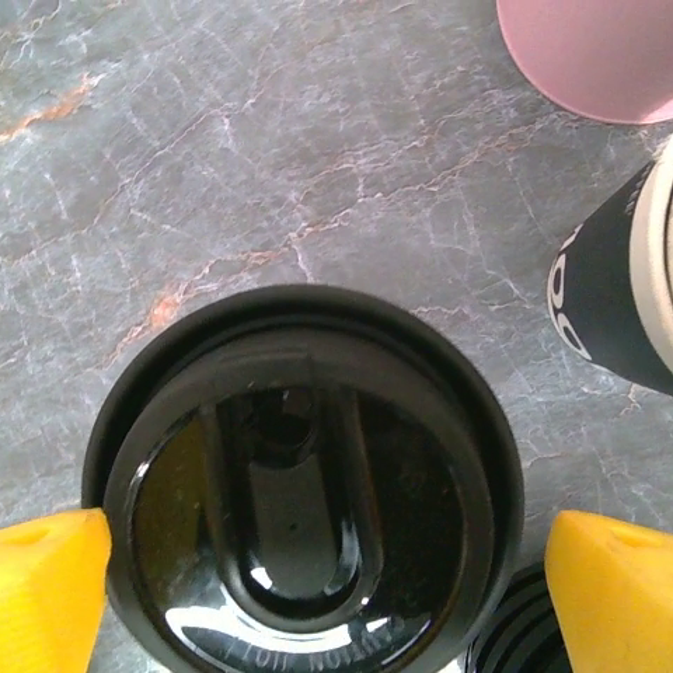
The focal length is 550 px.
After a pan to centre the tumbler near (638,49) that stops halfway, on which side of centre does the tumbler near (638,49) remain, right or left? Right
If the tumbler near (638,49) were pushed straight toward the coffee near (302,484), which way would it move from the camera's view, left or right? Left
Which of the tumbler near (638,49) or the coffee near (302,484) would a ball rolled straight from the camera at constant speed hit first, if aimed at each in turn? The coffee
